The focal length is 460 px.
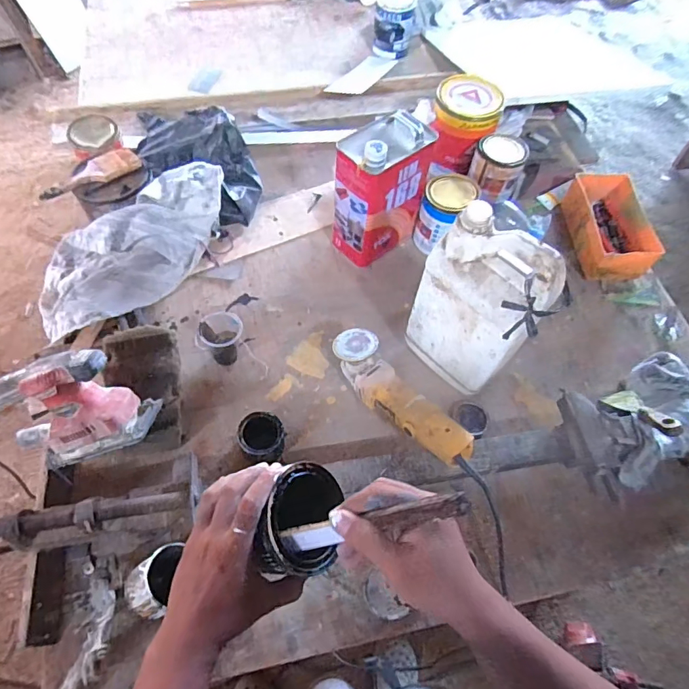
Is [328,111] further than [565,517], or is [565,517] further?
[328,111]

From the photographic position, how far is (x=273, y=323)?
2.921 ft

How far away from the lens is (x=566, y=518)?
2.379ft

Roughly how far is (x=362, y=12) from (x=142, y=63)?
66.3 cm

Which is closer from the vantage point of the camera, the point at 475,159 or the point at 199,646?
the point at 199,646

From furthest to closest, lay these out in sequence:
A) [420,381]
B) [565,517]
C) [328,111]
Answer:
1. [328,111]
2. [420,381]
3. [565,517]

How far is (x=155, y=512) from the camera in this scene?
62.8 cm

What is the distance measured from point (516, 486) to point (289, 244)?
0.651 m

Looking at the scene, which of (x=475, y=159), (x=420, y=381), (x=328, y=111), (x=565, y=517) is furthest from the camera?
(x=328, y=111)

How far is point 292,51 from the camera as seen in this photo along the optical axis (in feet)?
4.400

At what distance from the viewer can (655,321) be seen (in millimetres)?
936

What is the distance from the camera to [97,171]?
0.891 meters

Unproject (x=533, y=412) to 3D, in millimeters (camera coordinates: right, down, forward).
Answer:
(341, 126, 835)

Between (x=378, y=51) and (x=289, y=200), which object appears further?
(x=378, y=51)

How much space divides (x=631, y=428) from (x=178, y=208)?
0.907 meters

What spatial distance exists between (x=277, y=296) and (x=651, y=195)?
2235 millimetres

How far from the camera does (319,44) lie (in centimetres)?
134.2

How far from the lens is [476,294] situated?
645mm

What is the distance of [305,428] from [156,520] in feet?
0.893

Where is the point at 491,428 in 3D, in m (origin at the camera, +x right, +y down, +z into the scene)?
(0.254, 0.148, 0.792)

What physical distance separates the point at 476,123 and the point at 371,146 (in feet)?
1.135

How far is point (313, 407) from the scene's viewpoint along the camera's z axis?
80.6 centimetres

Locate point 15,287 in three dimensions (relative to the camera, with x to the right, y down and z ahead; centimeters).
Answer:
(-128.3, -21.6, 175.9)
